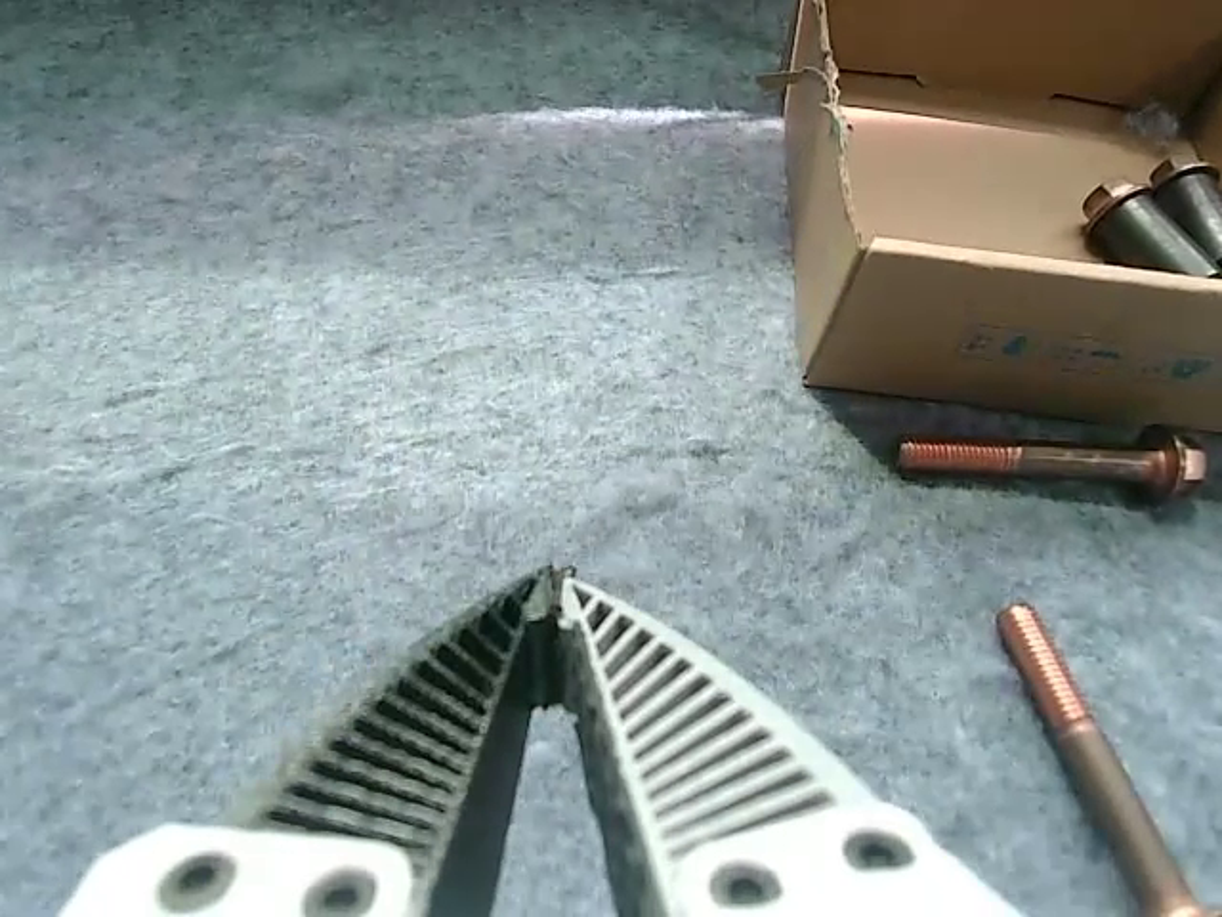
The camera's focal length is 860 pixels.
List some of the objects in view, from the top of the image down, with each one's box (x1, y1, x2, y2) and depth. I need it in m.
- cardboard box: [783, 0, 1222, 432], 0.293 m
- copper bolt: [1149, 155, 1220, 187], 0.274 m
- dark metal sleeve bolt: [1151, 157, 1222, 266], 0.268 m
- copper bolt: [1083, 180, 1149, 233], 0.266 m
- dark metal sleeve bolt: [1083, 181, 1222, 277], 0.260 m
- copper bolt: [897, 426, 1207, 502], 0.216 m
- copper bolt: [997, 604, 1218, 917], 0.177 m

